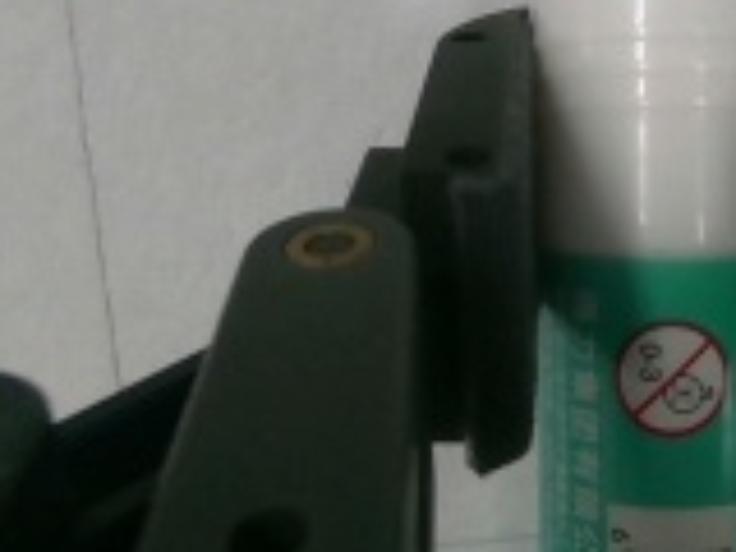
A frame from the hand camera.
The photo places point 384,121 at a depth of 117 mm.
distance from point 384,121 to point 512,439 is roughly 49 mm
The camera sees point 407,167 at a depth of 75 mm.
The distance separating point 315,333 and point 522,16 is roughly 48 mm.
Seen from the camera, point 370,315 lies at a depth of 67 mm.
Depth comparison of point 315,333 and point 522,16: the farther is point 522,16.
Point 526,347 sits 76 mm from the camera.
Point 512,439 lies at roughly 79 mm from the camera.
